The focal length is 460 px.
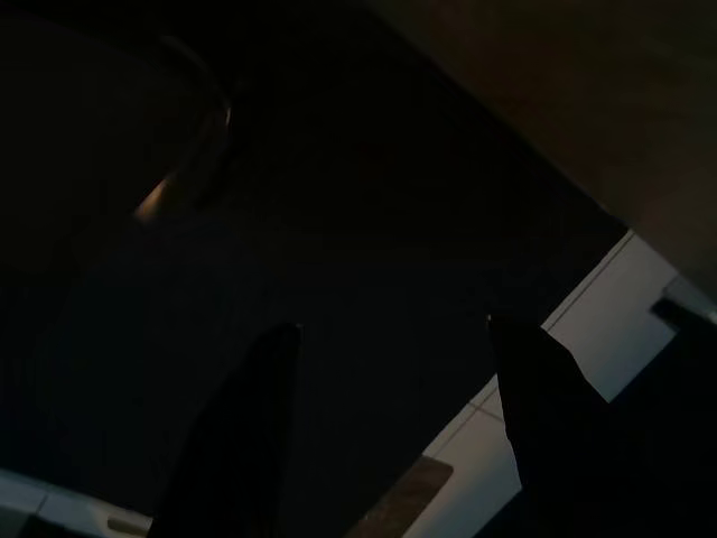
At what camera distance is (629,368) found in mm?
824

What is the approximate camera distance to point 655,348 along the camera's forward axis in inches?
32.37

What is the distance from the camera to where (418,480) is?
37.00 inches

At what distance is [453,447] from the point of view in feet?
2.896

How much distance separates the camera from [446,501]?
3.240ft

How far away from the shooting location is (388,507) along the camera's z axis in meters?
0.948

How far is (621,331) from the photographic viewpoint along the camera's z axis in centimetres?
78.1

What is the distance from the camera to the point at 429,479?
0.944m

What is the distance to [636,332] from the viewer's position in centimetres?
79.1
